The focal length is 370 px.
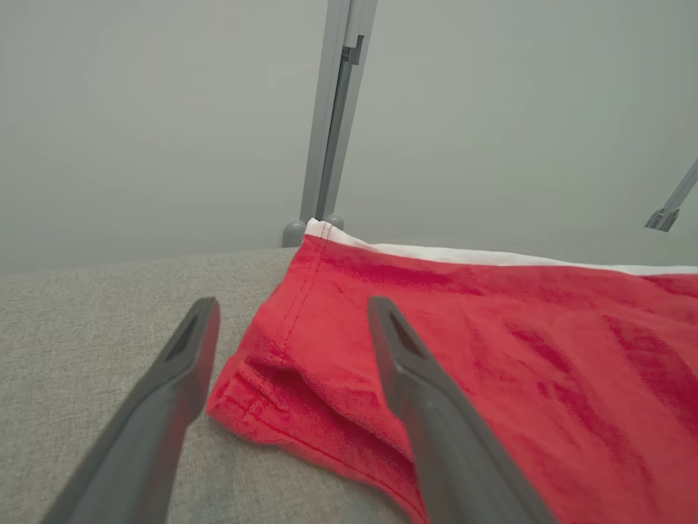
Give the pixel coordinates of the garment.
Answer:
[498, 371]

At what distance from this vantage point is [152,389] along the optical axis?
0.07 metres

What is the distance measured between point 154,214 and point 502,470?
0.53m

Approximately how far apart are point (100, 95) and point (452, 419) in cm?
49.1

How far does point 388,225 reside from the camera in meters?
0.72

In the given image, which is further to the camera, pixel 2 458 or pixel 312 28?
pixel 312 28

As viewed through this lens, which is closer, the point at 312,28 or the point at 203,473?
the point at 203,473

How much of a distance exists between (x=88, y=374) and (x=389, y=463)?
138 millimetres

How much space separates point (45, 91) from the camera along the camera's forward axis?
1.202ft

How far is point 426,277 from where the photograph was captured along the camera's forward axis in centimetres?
24.2

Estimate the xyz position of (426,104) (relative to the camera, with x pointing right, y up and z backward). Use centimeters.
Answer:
(11.8, 24.2, -60.7)

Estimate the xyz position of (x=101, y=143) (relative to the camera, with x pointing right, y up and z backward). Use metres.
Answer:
(-0.294, 0.143, -0.418)

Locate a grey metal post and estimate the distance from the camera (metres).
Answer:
(336, 112), 0.552 metres

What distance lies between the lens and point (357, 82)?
0.54 meters

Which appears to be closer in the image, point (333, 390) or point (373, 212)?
point (333, 390)

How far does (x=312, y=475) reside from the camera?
0.457 feet

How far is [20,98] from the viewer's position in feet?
1.18

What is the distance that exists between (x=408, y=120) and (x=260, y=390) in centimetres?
54.9

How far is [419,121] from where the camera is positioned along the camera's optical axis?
619 millimetres
